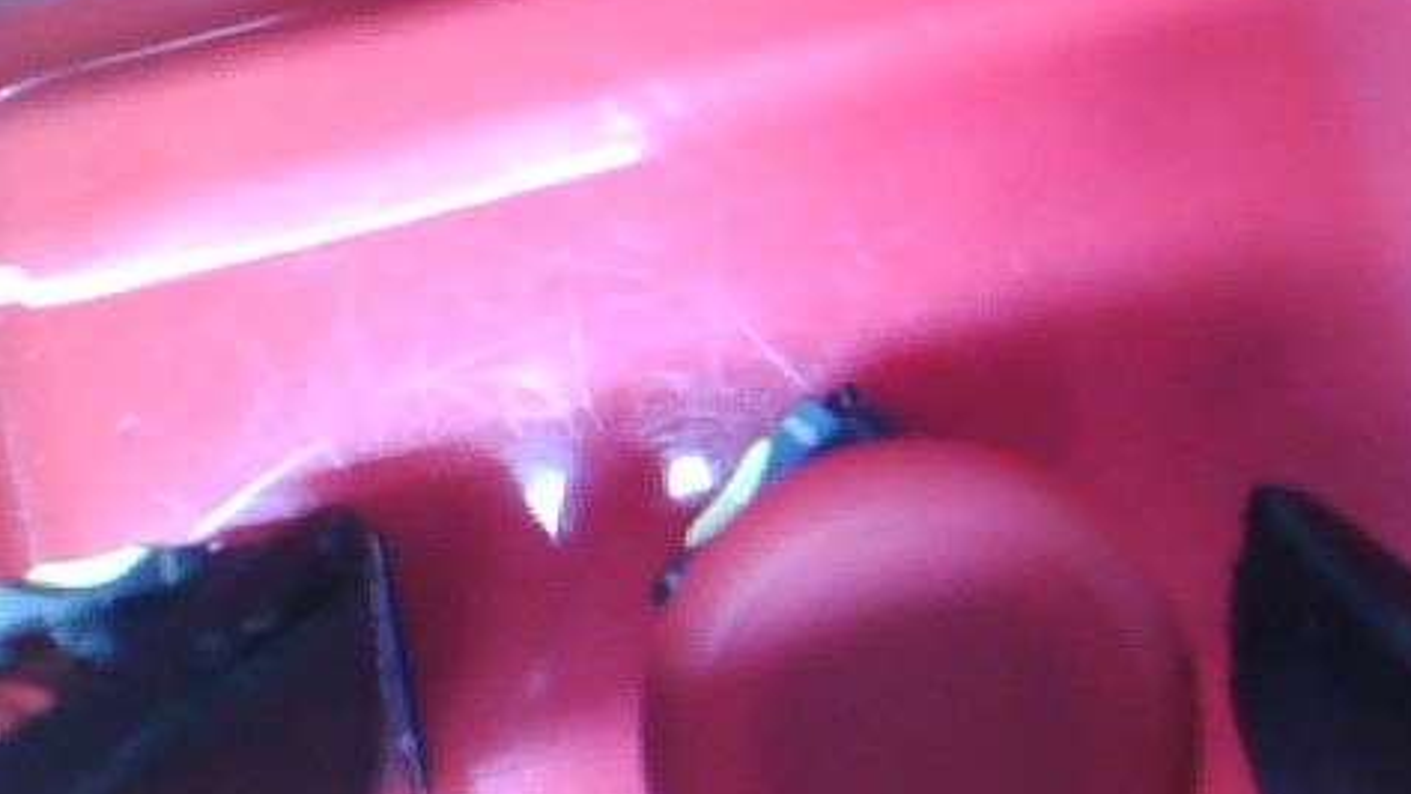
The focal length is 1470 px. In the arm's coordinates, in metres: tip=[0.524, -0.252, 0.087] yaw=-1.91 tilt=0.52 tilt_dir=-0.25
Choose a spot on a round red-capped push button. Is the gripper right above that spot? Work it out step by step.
Round red-capped push button: pixel (923, 729)
Going straight down, the gripper lands at: (836, 615)
Gap right in the picture ≈ 0.007 m
Gap up in the picture ≈ -0.005 m
Picture right, in the arm's axes = (cos(yaw), sin(yaw)) = (cos(-1.91), sin(-1.91)) = (-0.333, -0.943)
Picture up, in the arm's axes = (-sin(yaw), cos(yaw)) = (0.943, -0.333)
Move = gap right × picture right + gap up × picture up = 0.007 × (-0.333, -0.943) + (-0.005) × (0.943, -0.333) = (-0.007, -0.005) m
New position = tip + move = (0.524, -0.252) + (-0.007, -0.005) = (0.517, -0.257) m
Length of the move = √((-0.007)² + (-0.005)²) = 0.009 m
Lined up (within 0.02 m)? 0.009 < 0.02, so yes
